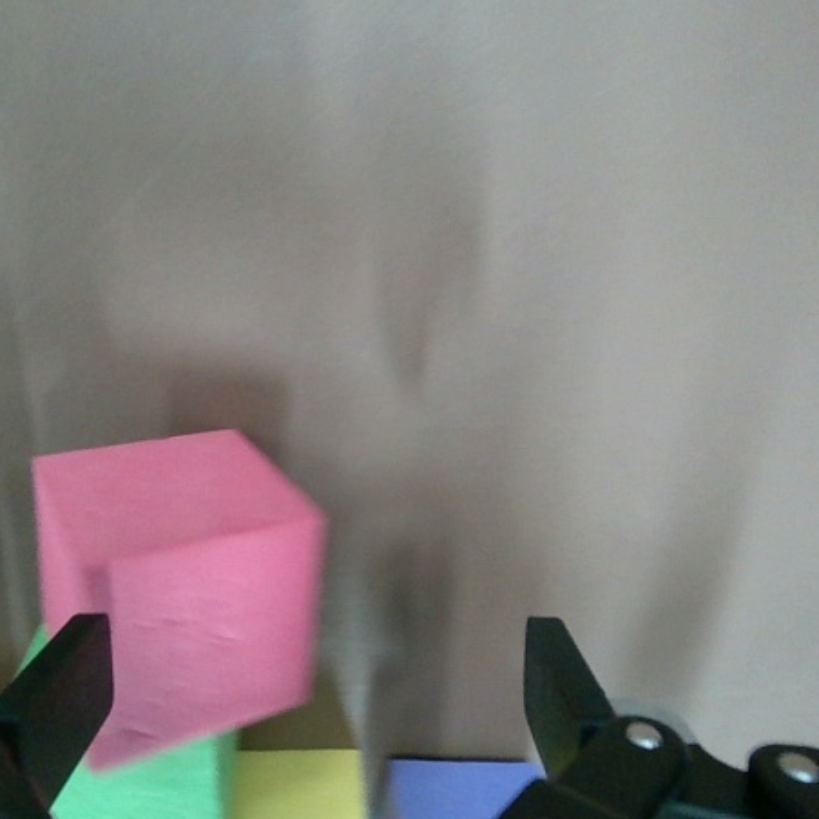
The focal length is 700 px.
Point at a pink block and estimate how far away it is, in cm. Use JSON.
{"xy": [182, 537], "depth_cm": 16.2}
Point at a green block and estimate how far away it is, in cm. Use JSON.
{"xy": [185, 781], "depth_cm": 19.4}
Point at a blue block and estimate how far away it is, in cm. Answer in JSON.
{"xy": [426, 787], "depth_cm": 27.7}
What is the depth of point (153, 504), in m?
0.174
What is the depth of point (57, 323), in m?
0.208
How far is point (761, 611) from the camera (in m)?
0.265
